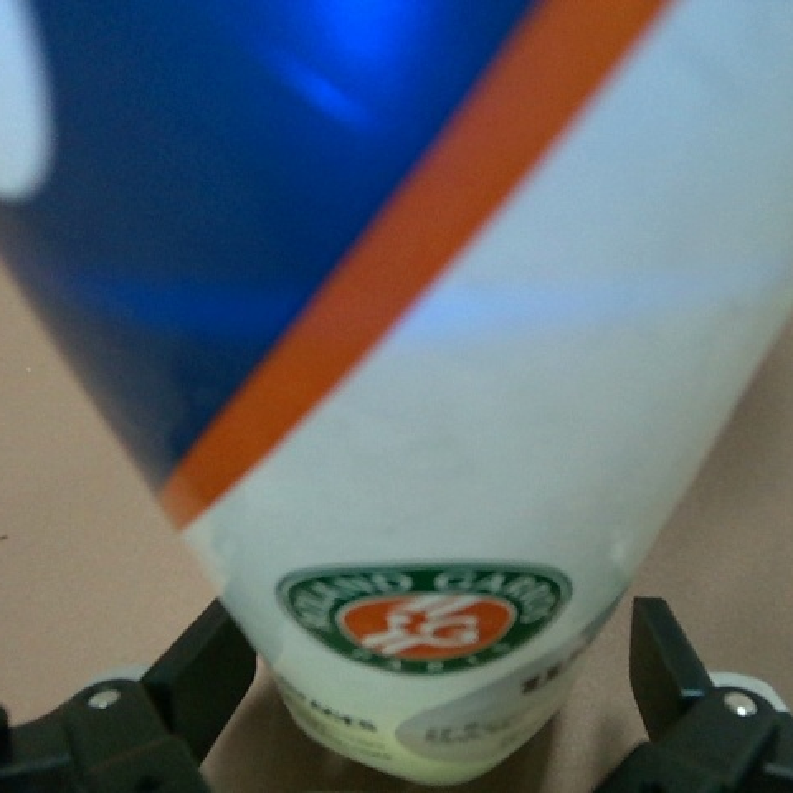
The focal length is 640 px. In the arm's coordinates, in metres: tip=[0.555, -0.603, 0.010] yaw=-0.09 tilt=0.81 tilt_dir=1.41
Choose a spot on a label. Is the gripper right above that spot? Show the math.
Label: at (420, 618)
Where the gripper would land: (445, 645)
Gap right in the picture ≈ -0.003 m
Gap up in the picture ≈ -0.028 m, ignoring height (the point only appears above the landing spot because of the viewpoint)
Picture right, in the arm's axes = (cos(yaw), sin(yaw)) = (cos(-0.09), sin(-0.09)) = (0.996, -0.090)
Picture up, in the arm's axes = (-sin(yaw), cos(yaw)) = (0.090, 0.996)
Move = gap right × picture right + gap up × picture up = -0.003 × (0.996, -0.090) + (-0.028) × (0.090, 0.996) = (-0.006, -0.028) m
Goal = tip + move = (0.555, -0.603) + (-0.006, -0.028) = (0.549, -0.631) m
Distance to move = √((-0.006)² + (-0.028)²) = 0.029 m
Lined up (within 0.02 m)? 0.029 ≥ 0.02, so no
